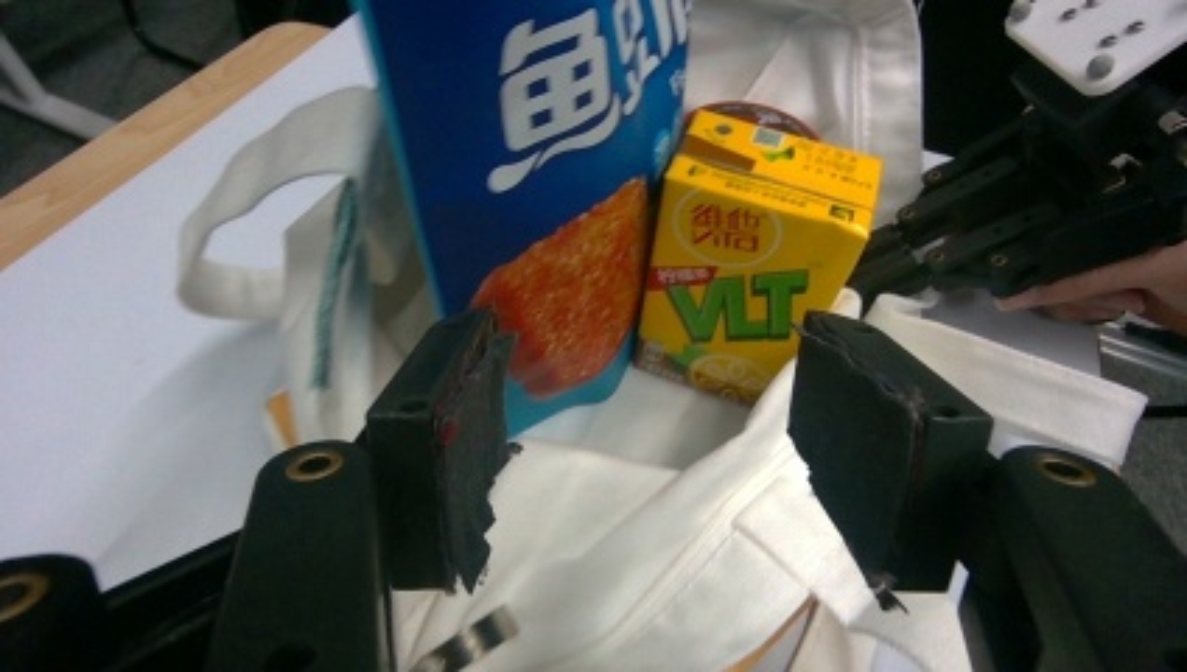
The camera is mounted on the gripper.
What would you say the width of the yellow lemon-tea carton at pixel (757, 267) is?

61 mm

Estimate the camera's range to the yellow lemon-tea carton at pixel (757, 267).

201 mm

